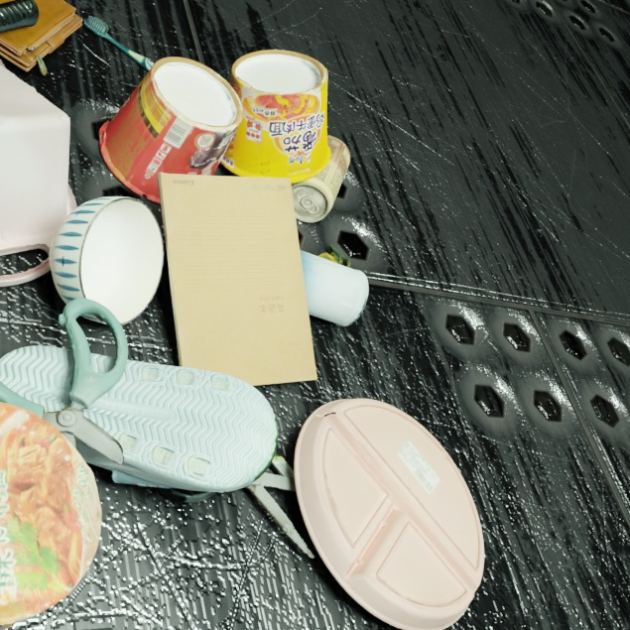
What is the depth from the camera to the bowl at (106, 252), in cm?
83.0
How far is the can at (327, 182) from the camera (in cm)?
110.4
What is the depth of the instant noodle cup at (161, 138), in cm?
98.5
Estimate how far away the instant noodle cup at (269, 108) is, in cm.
105.1
